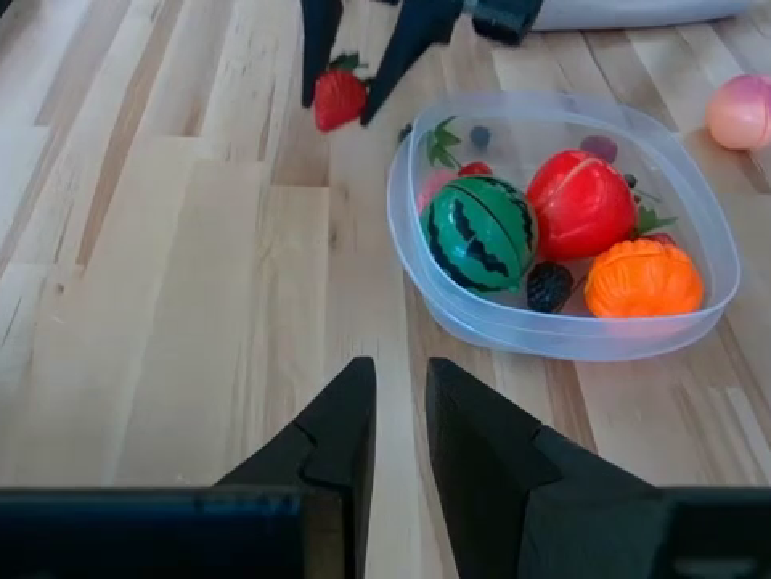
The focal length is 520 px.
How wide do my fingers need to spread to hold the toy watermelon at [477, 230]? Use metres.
0.051 m.

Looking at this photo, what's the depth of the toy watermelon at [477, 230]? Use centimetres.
23.9 cm.

